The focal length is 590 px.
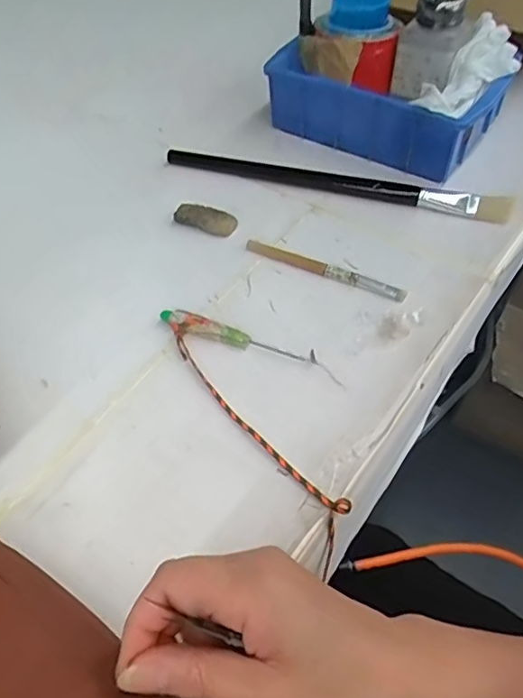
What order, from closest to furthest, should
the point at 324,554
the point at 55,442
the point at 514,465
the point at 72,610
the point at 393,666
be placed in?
the point at 393,666 → the point at 72,610 → the point at 324,554 → the point at 55,442 → the point at 514,465

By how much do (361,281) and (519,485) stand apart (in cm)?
100.5

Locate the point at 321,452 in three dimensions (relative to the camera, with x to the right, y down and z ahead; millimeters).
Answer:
(36, 62, 349)

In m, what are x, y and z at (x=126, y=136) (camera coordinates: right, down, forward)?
(-0.137, -0.215, 0.592)

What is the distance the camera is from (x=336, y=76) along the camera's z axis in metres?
0.545

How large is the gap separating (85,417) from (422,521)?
1.160 metres

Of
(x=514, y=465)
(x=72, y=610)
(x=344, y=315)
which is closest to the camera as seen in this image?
(x=72, y=610)

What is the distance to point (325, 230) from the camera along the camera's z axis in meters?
0.483

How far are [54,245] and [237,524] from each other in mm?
298

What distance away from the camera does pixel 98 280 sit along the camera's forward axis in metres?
0.456

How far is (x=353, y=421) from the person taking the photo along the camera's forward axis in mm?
361

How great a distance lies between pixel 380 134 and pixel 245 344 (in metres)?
0.232

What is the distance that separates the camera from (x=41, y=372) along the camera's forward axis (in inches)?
15.79

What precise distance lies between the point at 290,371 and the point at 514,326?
0.657m

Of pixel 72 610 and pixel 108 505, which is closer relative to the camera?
pixel 72 610

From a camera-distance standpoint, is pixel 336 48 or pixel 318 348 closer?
pixel 318 348

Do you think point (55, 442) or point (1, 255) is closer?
point (55, 442)

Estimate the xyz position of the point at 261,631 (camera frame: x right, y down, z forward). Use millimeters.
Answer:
(0, 109, 225)

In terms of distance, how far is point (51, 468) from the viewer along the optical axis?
357 mm

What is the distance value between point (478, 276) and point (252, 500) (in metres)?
0.252

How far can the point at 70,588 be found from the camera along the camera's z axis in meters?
0.310

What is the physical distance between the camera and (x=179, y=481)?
1.146 ft

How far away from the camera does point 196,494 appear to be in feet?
1.126
